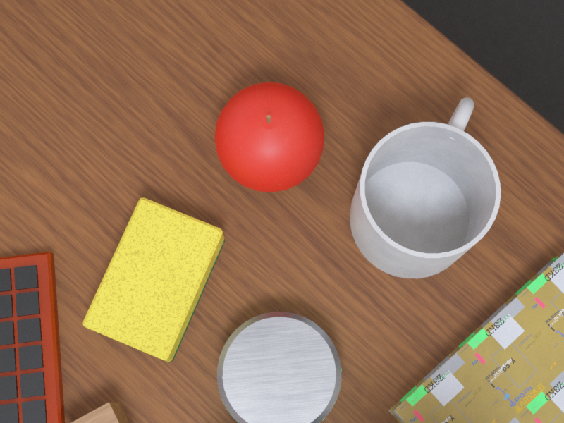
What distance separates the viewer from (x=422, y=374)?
2.069 feet

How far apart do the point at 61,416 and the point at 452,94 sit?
37.3cm

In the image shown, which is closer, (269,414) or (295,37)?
(269,414)

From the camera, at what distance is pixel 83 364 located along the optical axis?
63.2 cm

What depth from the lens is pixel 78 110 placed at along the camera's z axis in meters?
0.675

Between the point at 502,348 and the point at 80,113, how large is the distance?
35.6cm

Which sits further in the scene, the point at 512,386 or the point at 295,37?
the point at 295,37

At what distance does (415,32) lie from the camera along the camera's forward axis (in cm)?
68.9

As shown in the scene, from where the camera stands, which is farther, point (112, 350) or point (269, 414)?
point (112, 350)

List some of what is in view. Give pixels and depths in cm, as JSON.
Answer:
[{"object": "can", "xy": [279, 371], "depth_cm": 59.7}, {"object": "sponge", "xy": [155, 280], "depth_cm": 61.3}]

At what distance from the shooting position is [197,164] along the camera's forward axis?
0.665m

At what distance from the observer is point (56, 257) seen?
649 millimetres

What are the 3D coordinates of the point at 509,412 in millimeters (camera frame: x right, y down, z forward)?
(153, 135, 593)

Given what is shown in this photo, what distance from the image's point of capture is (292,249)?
0.651m

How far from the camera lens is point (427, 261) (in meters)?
0.571

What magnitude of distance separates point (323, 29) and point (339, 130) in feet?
0.275

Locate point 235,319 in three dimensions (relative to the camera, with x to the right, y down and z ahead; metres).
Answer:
(-0.034, 0.079, 0.639)

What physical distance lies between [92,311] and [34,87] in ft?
0.620
